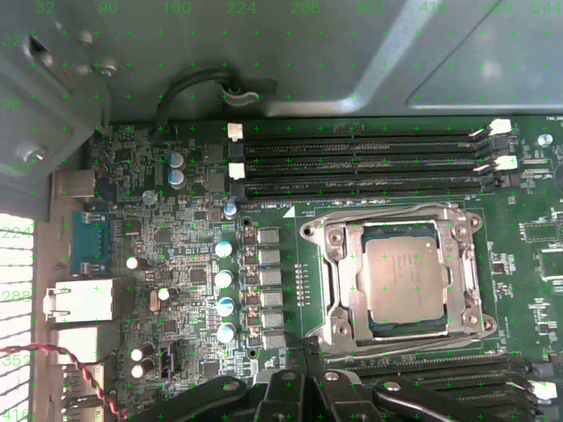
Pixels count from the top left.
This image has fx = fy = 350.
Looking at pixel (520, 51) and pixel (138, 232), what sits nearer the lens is pixel (520, 51).
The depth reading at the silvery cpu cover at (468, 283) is 18.3 cm.
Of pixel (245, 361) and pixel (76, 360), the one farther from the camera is pixel (245, 361).
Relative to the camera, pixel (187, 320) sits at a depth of 17.4 cm.
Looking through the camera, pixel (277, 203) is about 18.6 cm away.
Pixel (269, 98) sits 18.1 cm from the camera.
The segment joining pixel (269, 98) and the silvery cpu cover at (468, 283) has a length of 14.3 cm.
